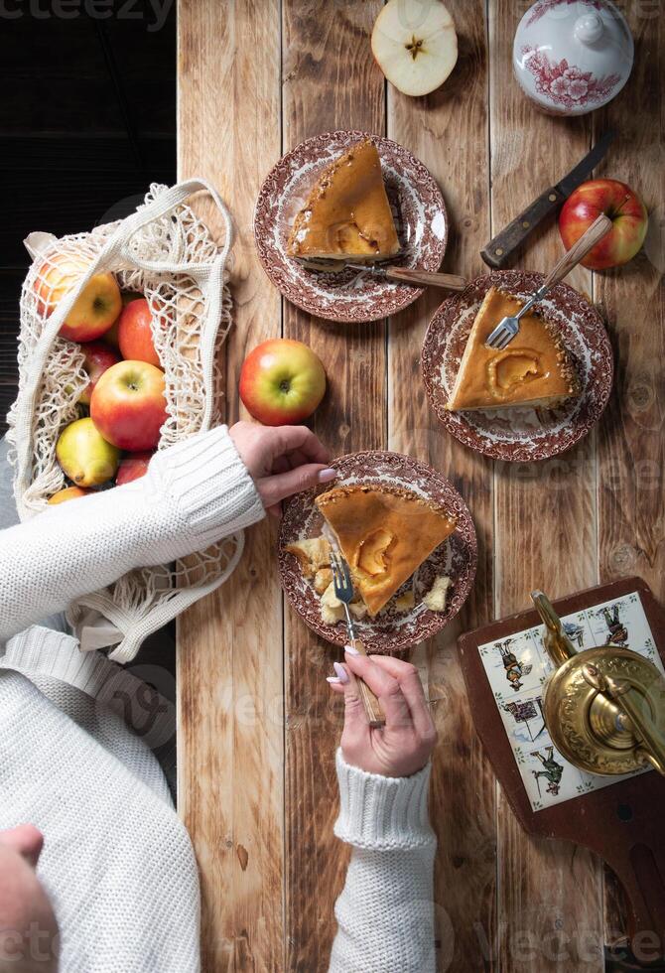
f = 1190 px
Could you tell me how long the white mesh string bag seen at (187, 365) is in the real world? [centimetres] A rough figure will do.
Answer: My estimate is 41 cm.
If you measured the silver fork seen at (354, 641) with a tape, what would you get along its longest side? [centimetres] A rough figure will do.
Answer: It's 15 cm long.
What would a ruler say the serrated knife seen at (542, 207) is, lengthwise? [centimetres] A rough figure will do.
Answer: around 16 cm
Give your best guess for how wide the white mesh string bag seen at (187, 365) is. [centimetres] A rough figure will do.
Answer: 17 cm wide.
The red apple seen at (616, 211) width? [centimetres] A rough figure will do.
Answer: I'd put it at 8 cm.
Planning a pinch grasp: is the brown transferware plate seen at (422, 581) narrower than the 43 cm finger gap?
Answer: Yes.
